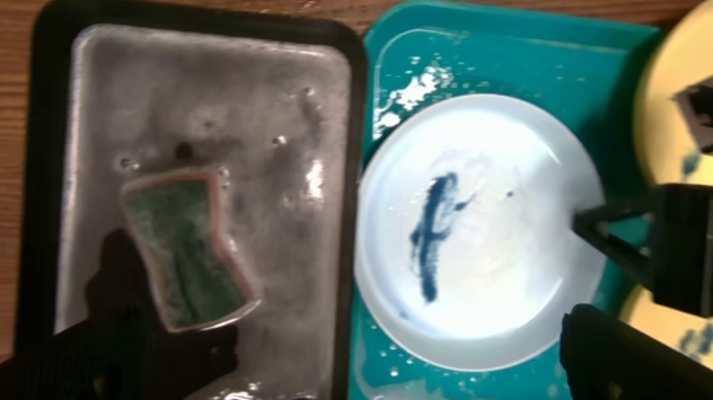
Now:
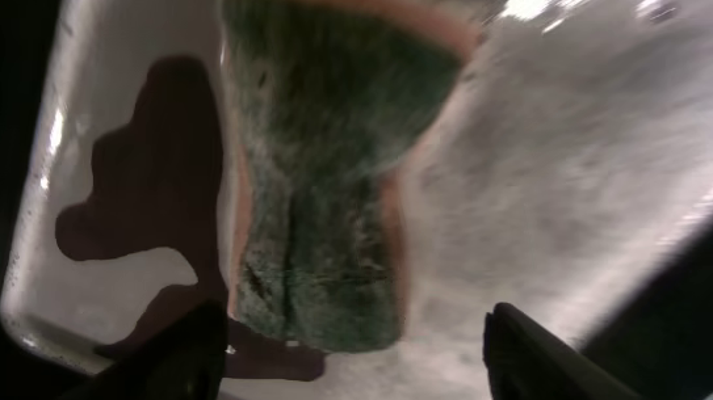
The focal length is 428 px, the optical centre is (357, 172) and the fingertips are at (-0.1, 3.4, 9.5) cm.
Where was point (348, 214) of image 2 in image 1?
[197, 255]
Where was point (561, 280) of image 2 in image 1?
[311, 250]
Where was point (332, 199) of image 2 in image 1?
[186, 250]
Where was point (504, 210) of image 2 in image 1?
[269, 231]
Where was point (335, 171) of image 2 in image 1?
[185, 239]
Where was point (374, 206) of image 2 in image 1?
[209, 249]
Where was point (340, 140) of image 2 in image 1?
[178, 225]
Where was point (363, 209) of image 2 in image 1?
[204, 252]
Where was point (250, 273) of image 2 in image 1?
[170, 303]
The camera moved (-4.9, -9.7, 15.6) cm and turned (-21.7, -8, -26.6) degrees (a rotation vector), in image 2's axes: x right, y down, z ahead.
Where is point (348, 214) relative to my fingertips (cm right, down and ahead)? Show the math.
Match in image 1: (197, 255)
Lens distortion: small
Corrected for the turn = (197, 255) rotated by (21.7, 8, 26.6) degrees = (275, 30)
Shift in y = 30 - 214 = -184 px
Pixels from centre = 30 - 172 = -142 px
Depth = (focal length · move down - pixels from centre · move ahead) / shift = (428 · (-9.7) - (-142) · 15.6) / (-184) = (-4151.6 - (-2215.2)) / (-184) = -1936.4 / (-184) = 10.5 cm
Right of the camera = (x - centre x) · depth / focal length = (348 - 357) · 10.5 / 428 = -0.2 cm
Down from the camera = (y - centre y) · depth / focal length = (214 - 172) · 10.5 / 428 = 1.0 cm
From the fingertips = (right, down, depth) - fingertips = (-0.2, 1.0, 10.5) - (-0.1, 3.4, 9.5) = (-0.1, -2.4, 1.0) cm
Between the fingers? no
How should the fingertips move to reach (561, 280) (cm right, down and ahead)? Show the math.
Match in image 1: (311, 250)
Lens distortion: small
Corrected for the turn = (311, 250) rotated by (21.7, 8, 26.6) degrees = (377, 76)
Shift in y = 76 - 280 = -204 px
Pixels from centre = 76 - 172 = -96 px
Depth = (focal length · move down - pixels from centre · move ahead) / shift = (428 · (-9.7) - (-96) · 15.6) / (-204) = (-4151.6 - (-1497.6)) / (-204) = -2654 / (-204) = 13.0 cm
Right of the camera = (x - centre x) · depth / focal length = (561 - 357) · 13.0 / 428 = 6.2 cm
Down from the camera = (y - centre y) · depth / focal length = (280 - 172) · 13.0 / 428 = 3.3 cm
From the fingertips = (right, down, depth) - fingertips = (6.2, 3.3, 13.0) - (-0.1, 3.4, 9.5) = (6.3, -0.1, 3.5) cm
Between the fingers? no
